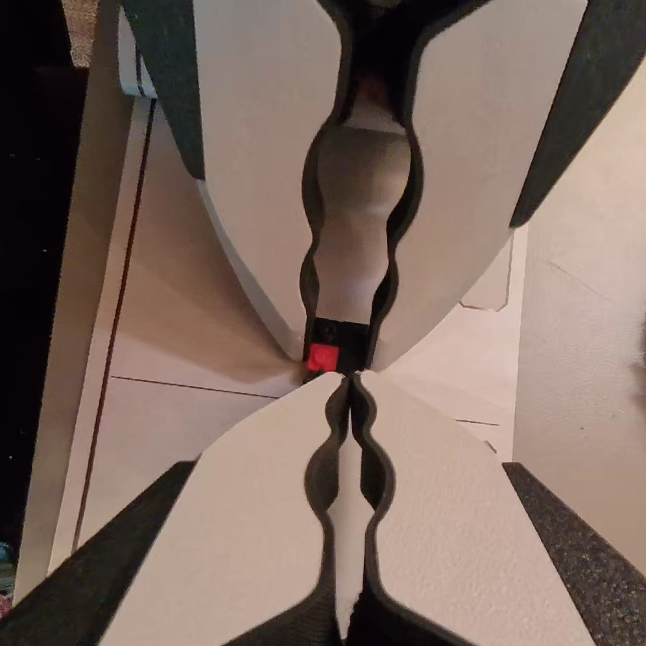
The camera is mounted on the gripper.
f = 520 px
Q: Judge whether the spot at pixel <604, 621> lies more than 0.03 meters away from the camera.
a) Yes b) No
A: a
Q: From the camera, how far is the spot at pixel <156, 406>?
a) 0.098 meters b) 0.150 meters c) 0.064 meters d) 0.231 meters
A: b
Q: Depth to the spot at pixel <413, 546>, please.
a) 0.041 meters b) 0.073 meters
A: b
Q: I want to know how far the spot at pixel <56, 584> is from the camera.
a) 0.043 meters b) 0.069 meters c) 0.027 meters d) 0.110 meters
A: b
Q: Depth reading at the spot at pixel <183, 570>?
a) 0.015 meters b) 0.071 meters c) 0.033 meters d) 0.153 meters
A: b
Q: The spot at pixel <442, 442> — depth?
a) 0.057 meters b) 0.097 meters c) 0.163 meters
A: b
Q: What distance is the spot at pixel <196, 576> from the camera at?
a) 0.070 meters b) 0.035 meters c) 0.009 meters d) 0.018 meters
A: a
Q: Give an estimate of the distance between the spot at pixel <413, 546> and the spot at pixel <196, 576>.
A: 0.032 meters
